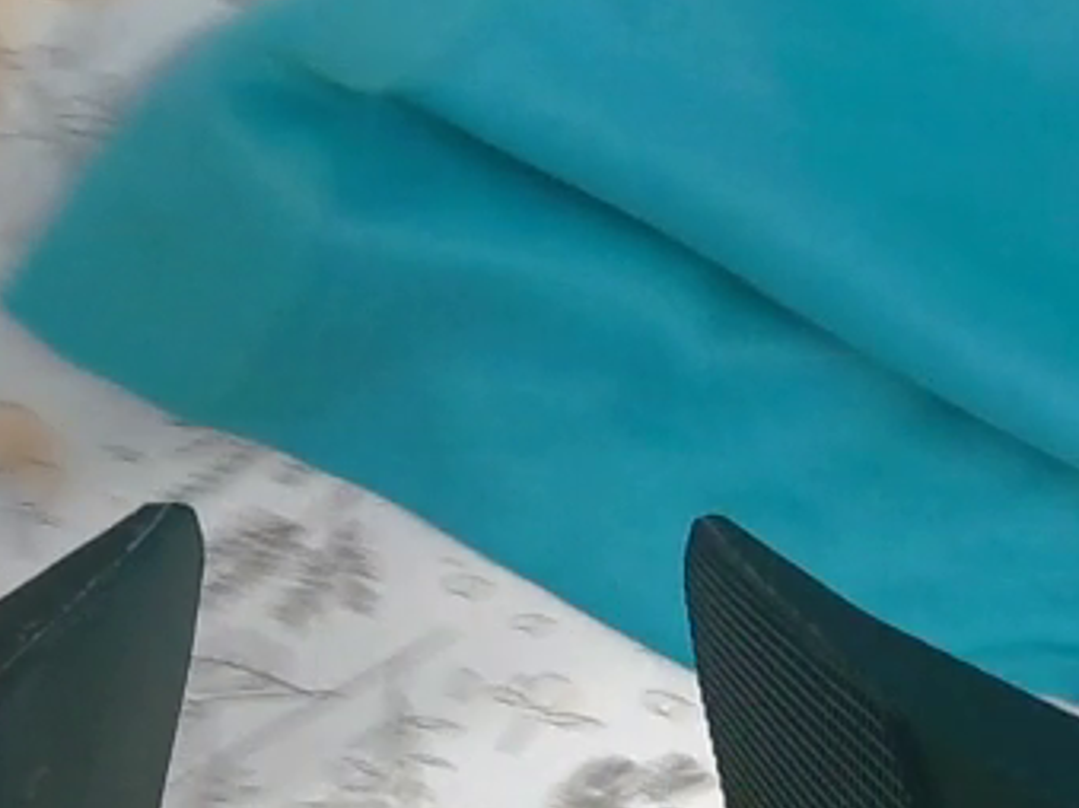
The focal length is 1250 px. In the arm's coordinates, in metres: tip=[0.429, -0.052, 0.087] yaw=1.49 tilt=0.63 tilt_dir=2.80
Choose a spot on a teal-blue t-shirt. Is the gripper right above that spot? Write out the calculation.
Teal-blue t-shirt: at (978, 151)
Going straight down, the gripper lands at: (365, 392)
Error right in the image ≈ 0.104 m
Error up in the image ≈ 0.040 m
Image right, in the arm's axes = (cos(yaw), sin(yaw)) = (cos(1.49), sin(1.49)) = (0.081, 0.997)
Image up, in the arm's axes = (-sin(yaw), cos(yaw)) = (-0.997, 0.081)
Move = error right * image right + error up * image up = 0.104 * (0.081, 0.997) + 0.040 * (-0.997, 0.081) = (-0.031, 0.107) m
Target = tip + move = (0.429, -0.052) + (-0.031, 0.107) = (0.398, 0.055) m
Length of the move = sqrt((-0.031)^2 + 0.107^2) = 0.111 m
Lined up (within 0.02 m)? 0.111 >= 0.02, so no
